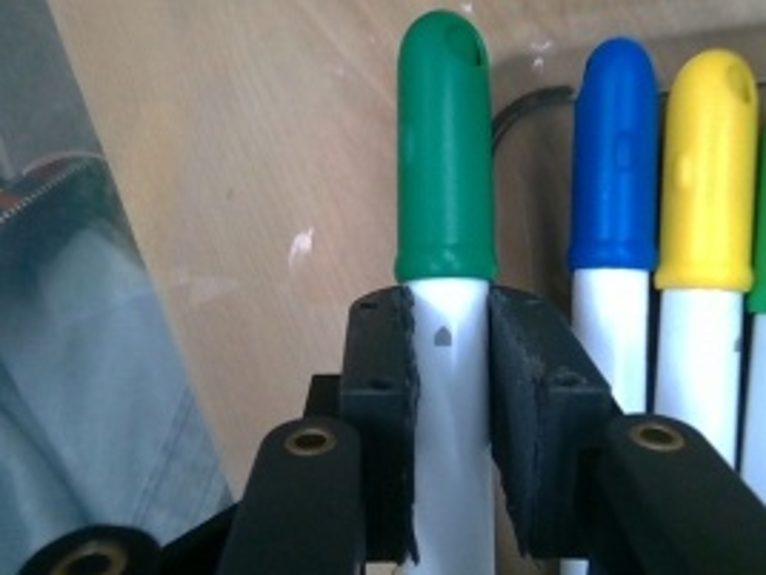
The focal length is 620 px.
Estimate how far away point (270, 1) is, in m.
0.168
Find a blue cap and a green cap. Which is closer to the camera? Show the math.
Blue cap: at (613, 215), depth ≈ 12.1 cm
Green cap: at (444, 164), depth ≈ 10.1 cm
Compare the depths: 10.1 < 12.1
Answer: green cap
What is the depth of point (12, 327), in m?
0.240
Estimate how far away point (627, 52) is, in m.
0.124
